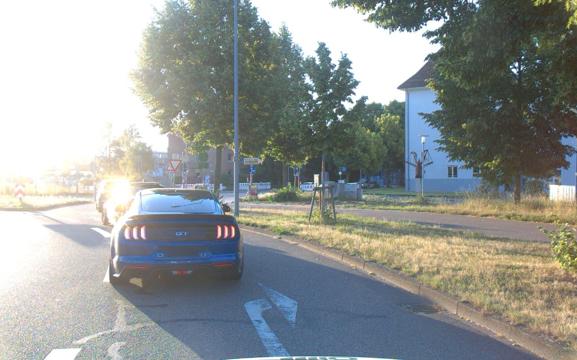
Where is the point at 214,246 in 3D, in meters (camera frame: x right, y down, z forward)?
(-1.04, 0.88, 6.43)

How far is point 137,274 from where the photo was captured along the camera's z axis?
6.22 metres

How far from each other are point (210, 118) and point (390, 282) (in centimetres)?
1484

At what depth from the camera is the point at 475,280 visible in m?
7.03

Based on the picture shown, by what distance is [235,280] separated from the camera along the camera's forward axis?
7202 millimetres

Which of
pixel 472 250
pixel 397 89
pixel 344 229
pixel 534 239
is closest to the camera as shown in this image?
pixel 472 250

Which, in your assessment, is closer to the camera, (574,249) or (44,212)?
(574,249)

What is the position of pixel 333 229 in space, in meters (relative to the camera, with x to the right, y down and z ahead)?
(1.25, 1.56, 15.12)

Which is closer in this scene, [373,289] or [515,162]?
[373,289]

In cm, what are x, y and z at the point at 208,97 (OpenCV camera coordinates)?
(-358, -320, 2053)

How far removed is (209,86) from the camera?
2121 centimetres

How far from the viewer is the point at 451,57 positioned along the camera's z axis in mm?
9037

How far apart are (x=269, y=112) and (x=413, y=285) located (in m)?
16.7

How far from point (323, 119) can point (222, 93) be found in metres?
7.74

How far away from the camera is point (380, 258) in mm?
9375

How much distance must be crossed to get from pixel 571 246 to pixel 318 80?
30.8 feet

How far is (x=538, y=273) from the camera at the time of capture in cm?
757

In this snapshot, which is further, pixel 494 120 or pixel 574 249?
pixel 494 120

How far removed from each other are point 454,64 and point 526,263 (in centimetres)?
367

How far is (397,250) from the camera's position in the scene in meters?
10.3

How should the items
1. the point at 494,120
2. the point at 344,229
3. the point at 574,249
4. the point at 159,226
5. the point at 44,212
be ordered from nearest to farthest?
the point at 159,226 < the point at 574,249 < the point at 344,229 < the point at 494,120 < the point at 44,212

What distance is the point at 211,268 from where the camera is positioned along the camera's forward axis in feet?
21.0

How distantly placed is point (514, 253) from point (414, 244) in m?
2.26
